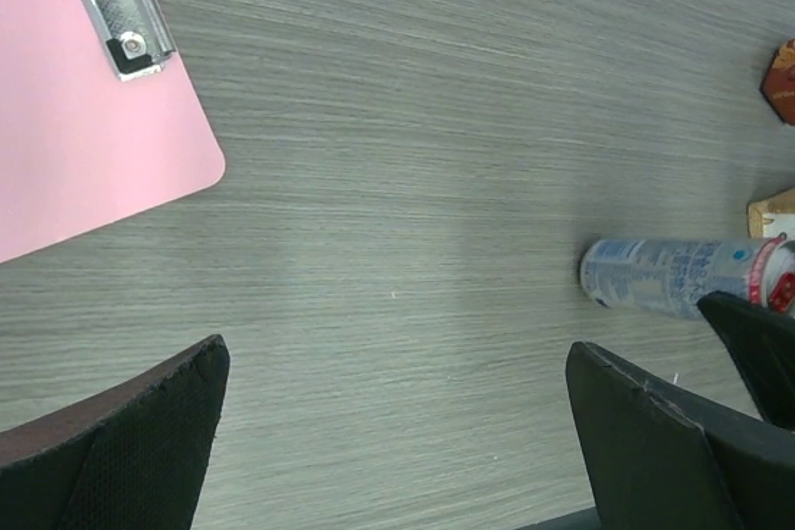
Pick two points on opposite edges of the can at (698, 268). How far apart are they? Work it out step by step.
True size ~ 4.7 cm
Opposite edges: (698, 241), (698, 317)
Apparent size = 317 - 241 = 76 px
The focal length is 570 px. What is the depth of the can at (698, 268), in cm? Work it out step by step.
Depth = focal length * true size / apparent size = 570 * 4.7 / 76 = 35.2 cm
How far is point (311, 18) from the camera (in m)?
0.305
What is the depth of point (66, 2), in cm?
25.0
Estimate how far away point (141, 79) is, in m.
0.267
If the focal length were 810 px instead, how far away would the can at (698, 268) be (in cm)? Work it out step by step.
Depth = focal length * true size / apparent size = 810 * 4.7 / 76 = 50.1 cm
